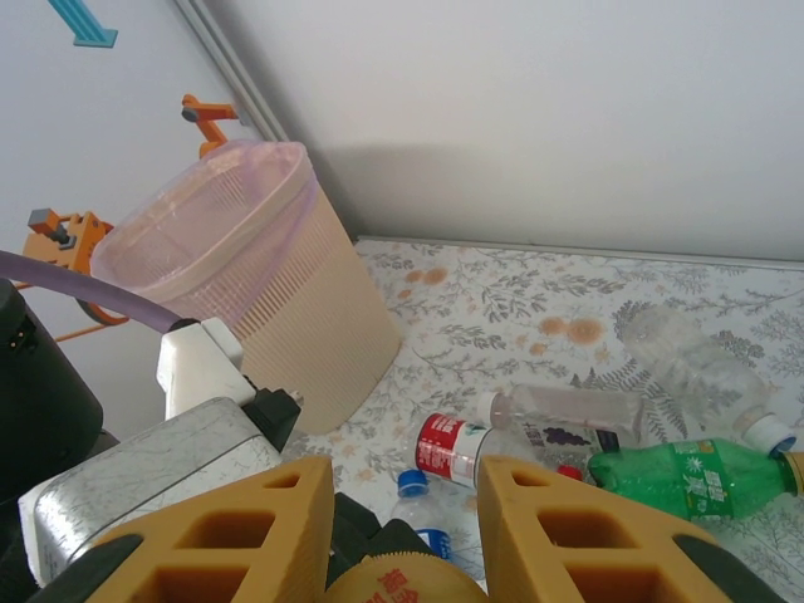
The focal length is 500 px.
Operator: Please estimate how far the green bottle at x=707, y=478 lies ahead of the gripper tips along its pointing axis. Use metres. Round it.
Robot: roughly 0.20 m
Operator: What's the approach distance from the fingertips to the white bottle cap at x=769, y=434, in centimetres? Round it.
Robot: roughly 23 cm
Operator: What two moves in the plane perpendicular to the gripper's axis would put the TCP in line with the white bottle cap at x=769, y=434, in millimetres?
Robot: 289 mm right, 194 mm down
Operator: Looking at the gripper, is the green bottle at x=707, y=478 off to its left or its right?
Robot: right
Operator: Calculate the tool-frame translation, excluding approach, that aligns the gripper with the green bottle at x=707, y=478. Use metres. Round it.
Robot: 0.23 m right, 0.21 m down
